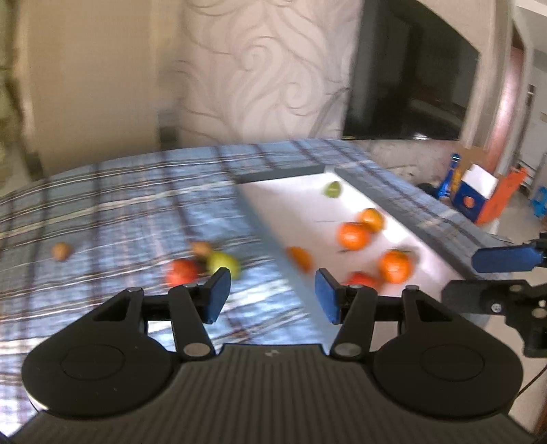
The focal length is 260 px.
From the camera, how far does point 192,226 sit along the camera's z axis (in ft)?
1.037

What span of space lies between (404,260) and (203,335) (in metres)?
0.234

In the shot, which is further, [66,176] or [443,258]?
[66,176]

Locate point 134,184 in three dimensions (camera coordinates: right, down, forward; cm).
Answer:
(-22.8, -4.9, 37.4)

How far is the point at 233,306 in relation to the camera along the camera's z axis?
0.746 feet

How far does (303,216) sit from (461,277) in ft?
0.730

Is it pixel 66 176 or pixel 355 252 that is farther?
pixel 66 176

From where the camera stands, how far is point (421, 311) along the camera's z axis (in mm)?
77

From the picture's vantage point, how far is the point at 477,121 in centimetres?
125.4

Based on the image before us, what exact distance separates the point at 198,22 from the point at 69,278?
0.551 metres

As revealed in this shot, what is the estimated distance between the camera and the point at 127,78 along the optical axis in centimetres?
40.2

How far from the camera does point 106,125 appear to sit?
432 millimetres

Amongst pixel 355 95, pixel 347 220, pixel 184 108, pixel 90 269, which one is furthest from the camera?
pixel 355 95

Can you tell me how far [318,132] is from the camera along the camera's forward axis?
0.760m

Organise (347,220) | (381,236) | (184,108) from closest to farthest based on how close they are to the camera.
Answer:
(381,236), (347,220), (184,108)

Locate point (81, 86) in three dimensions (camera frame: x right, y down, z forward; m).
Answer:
(-0.386, -0.257, 0.357)

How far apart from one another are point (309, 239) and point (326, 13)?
64.0 cm

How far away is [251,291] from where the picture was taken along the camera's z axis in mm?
244

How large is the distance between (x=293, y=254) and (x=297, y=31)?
0.598 metres

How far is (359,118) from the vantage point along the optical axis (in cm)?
69.6

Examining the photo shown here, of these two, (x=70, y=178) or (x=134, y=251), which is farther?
(x=70, y=178)

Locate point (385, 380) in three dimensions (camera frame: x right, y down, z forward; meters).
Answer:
(0.026, 0.038, 0.046)

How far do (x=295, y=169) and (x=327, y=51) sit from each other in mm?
469
